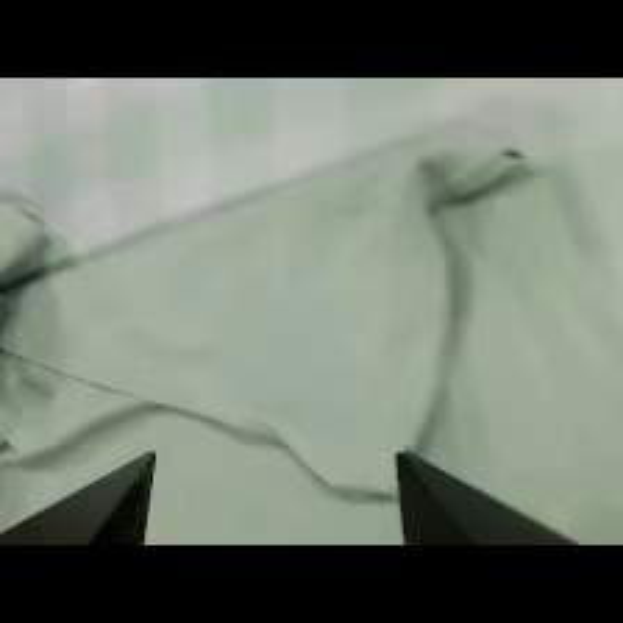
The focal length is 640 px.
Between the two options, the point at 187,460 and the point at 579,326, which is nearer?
the point at 579,326

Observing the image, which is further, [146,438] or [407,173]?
[146,438]

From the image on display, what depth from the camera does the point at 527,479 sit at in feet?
0.85

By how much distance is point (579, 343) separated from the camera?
24.0cm

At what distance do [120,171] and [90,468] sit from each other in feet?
0.61

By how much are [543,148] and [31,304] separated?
339 mm

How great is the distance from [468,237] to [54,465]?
11.64 inches

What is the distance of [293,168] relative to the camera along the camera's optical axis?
11.88 inches

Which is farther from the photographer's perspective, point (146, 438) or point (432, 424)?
point (146, 438)

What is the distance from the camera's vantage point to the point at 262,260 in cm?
32.4

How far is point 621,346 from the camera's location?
0.23 meters

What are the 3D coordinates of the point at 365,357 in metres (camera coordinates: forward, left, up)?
(0.296, -0.044, -0.005)

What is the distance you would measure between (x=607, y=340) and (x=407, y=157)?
0.11 meters

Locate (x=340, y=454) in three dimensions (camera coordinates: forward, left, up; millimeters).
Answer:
(311, -34, -53)

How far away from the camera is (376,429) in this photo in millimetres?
297

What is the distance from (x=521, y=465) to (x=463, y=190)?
0.12 metres

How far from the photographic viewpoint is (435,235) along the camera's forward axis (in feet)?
0.89

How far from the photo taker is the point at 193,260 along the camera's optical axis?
352 millimetres

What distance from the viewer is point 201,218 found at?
34.5 cm

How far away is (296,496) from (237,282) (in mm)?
116

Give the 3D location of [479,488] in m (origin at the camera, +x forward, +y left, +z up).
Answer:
(0.272, -0.089, -0.061)
